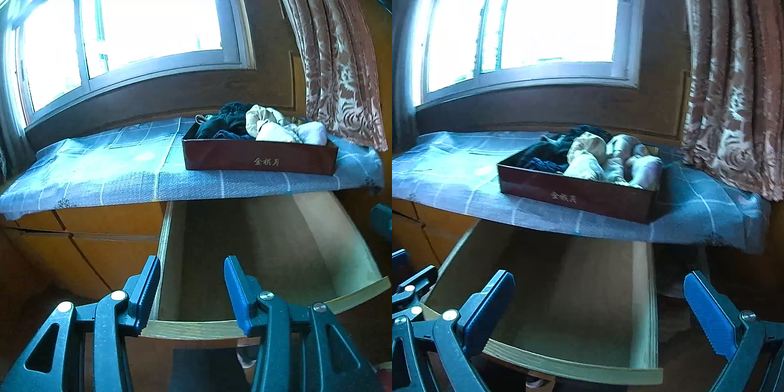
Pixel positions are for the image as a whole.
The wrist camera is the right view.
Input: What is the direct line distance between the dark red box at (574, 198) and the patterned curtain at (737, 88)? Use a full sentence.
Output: Measured in 3D, the distance from the dark red box at (574, 198) to the patterned curtain at (737, 88) is 0.421 metres.
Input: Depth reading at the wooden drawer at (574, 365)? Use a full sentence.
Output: Seen from the camera, the wooden drawer at (574, 365) lies at a depth of 0.155 metres.
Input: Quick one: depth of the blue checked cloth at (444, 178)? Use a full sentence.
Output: From the viewpoint of this photo, the blue checked cloth at (444, 178) is 0.406 metres away.
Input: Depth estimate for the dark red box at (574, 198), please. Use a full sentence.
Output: The depth of the dark red box at (574, 198) is 0.311 metres.
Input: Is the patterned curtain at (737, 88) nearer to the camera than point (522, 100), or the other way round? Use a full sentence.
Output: When point (522, 100) and the patterned curtain at (737, 88) are compared by distance to the camera, the closer is the patterned curtain at (737, 88).
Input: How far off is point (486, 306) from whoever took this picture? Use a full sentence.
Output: Along the camera's viewing axis, point (486, 306) is 0.074 metres out.
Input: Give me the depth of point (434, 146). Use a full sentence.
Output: The z-distance from the camera to point (434, 146) is 0.607 metres.
